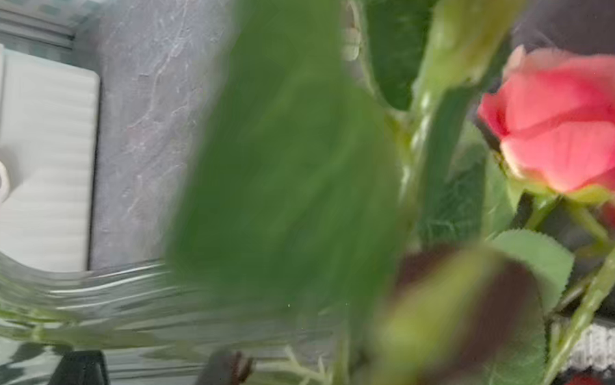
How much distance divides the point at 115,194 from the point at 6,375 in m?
0.433

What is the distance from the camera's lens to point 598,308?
0.213 m

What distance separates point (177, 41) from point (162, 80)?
48mm

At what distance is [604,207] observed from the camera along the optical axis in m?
0.195

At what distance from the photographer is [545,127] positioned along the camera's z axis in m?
0.179

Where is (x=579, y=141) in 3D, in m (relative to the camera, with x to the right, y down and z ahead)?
(0.102, -0.019, 0.174)

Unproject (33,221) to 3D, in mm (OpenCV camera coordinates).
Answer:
(-342, 31, 573)

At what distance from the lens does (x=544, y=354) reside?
20.1 centimetres

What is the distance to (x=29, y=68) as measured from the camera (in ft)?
1.872

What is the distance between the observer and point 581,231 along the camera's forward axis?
0.688 feet

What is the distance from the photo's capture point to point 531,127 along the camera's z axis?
0.598 feet

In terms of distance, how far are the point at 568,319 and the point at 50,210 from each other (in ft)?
1.919

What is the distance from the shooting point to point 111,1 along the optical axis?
642 millimetres

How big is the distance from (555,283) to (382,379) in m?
0.133

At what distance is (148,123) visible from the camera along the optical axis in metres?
0.533

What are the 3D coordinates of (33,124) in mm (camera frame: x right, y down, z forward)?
(-350, -83, 572)
